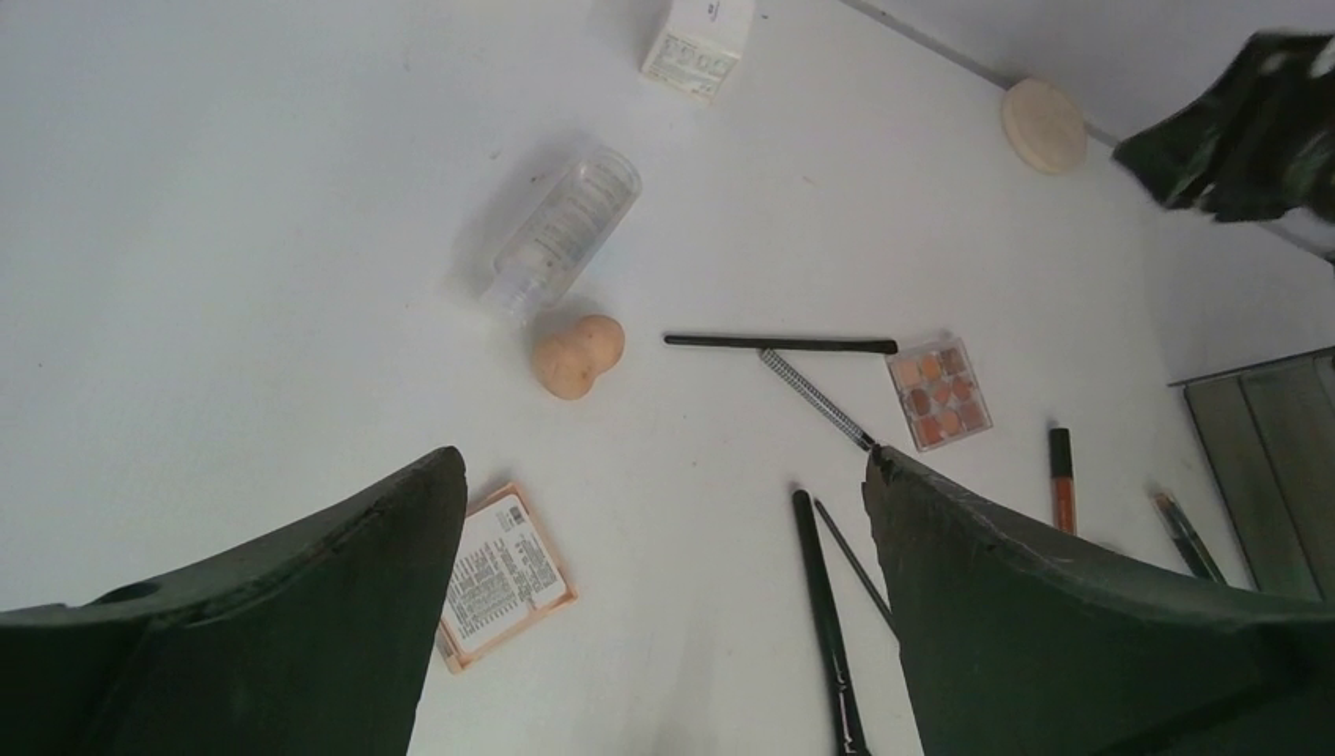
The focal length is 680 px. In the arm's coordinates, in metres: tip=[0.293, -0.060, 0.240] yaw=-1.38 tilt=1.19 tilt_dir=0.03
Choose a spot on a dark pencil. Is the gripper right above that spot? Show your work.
Dark pencil: at (684, 339)
Where the gripper would land: (509, 527)
Offset right in the picture ≈ 0.100 m
Offset up in the picture ≈ 0.116 m
Picture right, in the arm's axes = (cos(yaw), sin(yaw)) = (cos(-1.38), sin(-1.38)) = (0.190, -0.982)
Picture up, in the arm's axes = (-sin(yaw), cos(yaw)) = (0.982, 0.190)
Move = offset right × picture right + offset up × picture up = 0.100 × (0.190, -0.982) + 0.116 × (0.982, 0.190) = (0.133, -0.076) m
New position = tip + move = (0.293, -0.060) + (0.133, -0.076) = (0.426, -0.136) m
Length of the move = √(0.133² + (-0.076)²) = 0.153 m
Lined up (within 0.02 m)? 0.153 ≥ 0.02, so no
